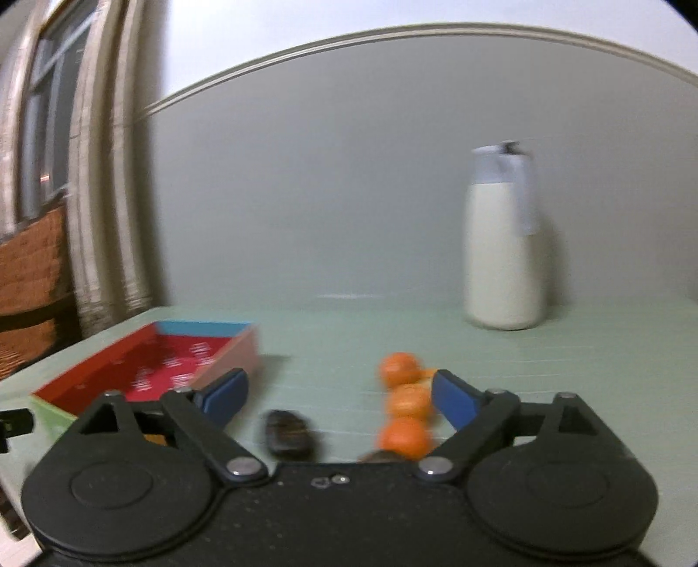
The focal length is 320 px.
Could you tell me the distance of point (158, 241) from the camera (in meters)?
0.782

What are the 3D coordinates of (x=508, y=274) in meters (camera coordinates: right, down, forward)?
(0.238, -0.033, 0.421)

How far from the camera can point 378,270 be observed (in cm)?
62.4

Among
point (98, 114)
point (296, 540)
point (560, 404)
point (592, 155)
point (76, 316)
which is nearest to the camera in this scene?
point (296, 540)

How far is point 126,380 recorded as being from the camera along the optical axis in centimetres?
35.3

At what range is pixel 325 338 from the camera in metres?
0.493

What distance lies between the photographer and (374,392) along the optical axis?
33.8 centimetres

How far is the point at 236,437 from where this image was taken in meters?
0.271

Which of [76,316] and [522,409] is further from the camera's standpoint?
[76,316]

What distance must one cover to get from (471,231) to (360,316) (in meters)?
0.245

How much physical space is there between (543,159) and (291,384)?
22.33 inches

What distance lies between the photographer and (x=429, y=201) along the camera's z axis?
56.3 centimetres

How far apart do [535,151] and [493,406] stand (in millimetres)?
586

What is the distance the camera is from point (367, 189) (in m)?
0.592

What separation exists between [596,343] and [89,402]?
0.666 m

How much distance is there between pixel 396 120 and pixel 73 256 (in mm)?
870

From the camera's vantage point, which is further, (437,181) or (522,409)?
(437,181)

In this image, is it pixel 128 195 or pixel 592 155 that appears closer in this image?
pixel 592 155

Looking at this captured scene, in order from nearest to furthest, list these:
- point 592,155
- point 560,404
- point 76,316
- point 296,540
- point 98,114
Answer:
point 296,540, point 560,404, point 592,155, point 98,114, point 76,316

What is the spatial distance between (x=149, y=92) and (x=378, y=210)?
2.588 ft

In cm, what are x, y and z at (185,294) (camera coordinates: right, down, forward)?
(-41.0, -0.7, 79.1)

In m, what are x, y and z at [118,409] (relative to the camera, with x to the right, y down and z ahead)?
(-0.063, 0.032, 0.073)

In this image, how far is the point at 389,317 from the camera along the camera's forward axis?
565mm
